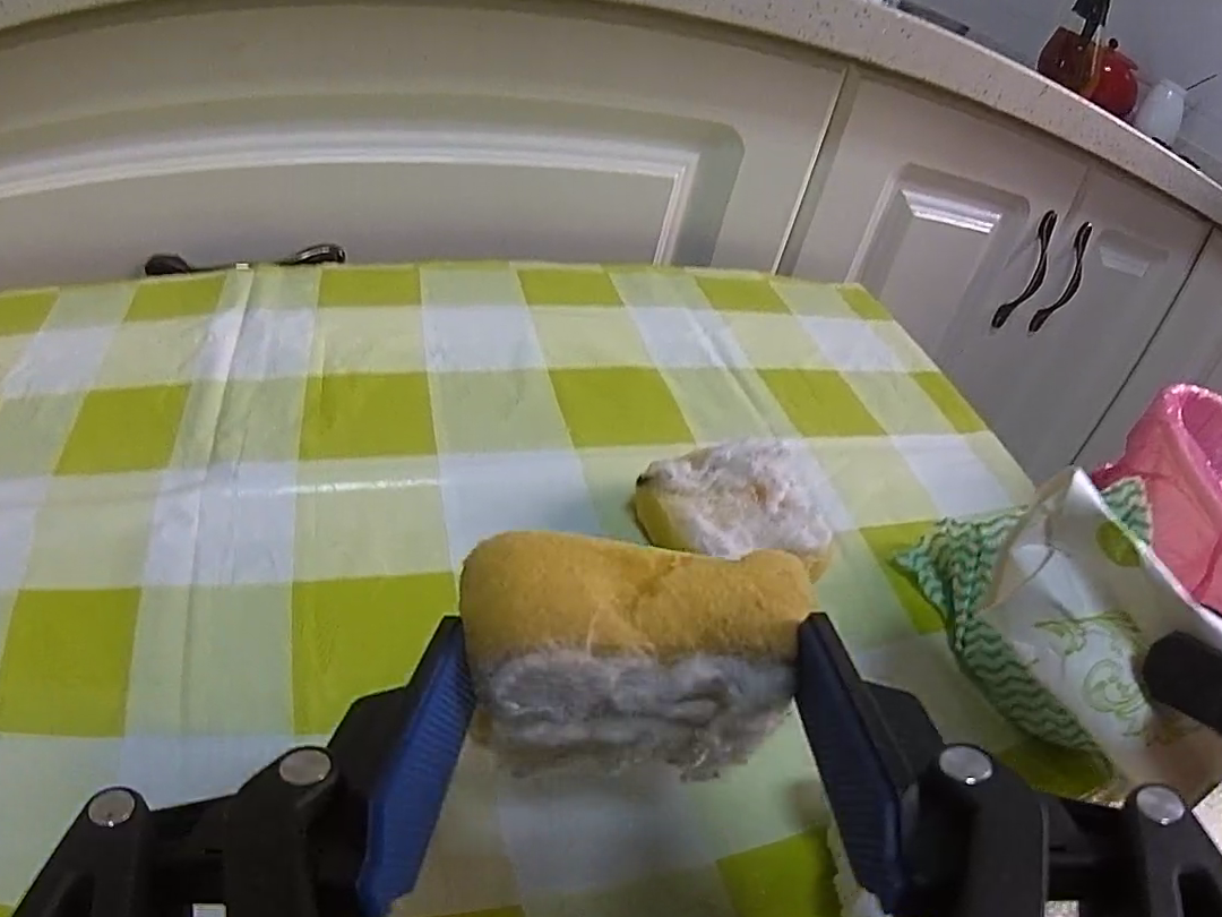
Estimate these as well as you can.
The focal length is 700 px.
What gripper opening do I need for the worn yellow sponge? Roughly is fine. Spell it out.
Fifty-five millimetres.

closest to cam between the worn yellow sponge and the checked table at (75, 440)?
The worn yellow sponge.

